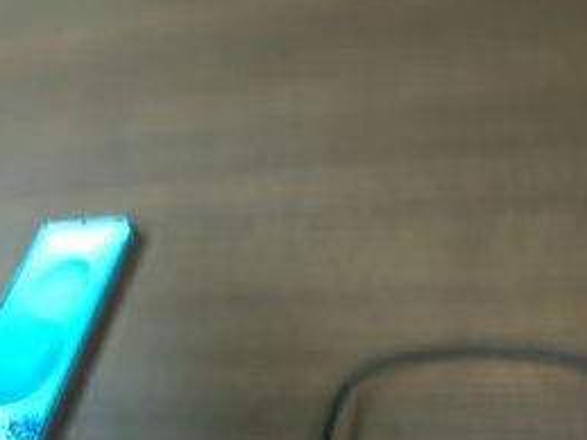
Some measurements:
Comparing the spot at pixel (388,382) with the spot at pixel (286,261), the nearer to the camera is the spot at pixel (388,382).
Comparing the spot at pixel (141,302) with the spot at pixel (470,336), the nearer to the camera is the spot at pixel (470,336).
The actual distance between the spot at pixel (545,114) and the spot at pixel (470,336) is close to 16 centimeters.
